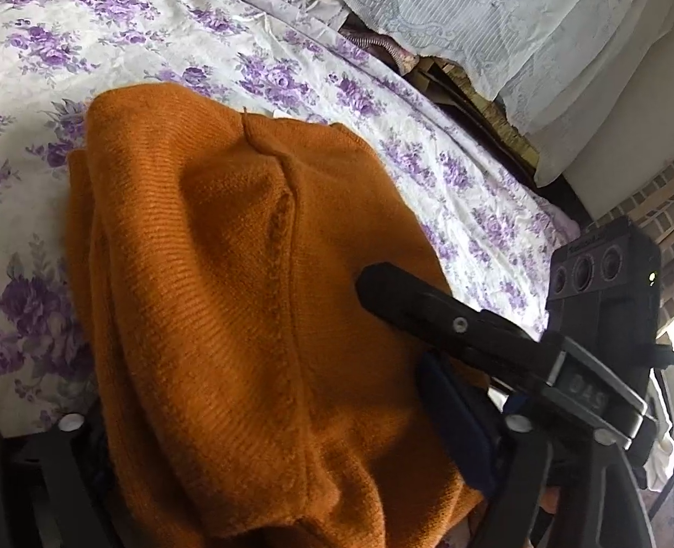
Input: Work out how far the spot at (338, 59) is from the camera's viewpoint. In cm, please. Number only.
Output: 30.5
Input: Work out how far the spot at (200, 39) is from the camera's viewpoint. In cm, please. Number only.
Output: 20.8
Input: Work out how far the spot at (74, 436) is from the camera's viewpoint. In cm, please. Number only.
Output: 6.0
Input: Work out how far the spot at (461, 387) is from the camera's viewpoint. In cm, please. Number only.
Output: 9.9
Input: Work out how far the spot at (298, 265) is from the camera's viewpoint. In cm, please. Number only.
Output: 10.6
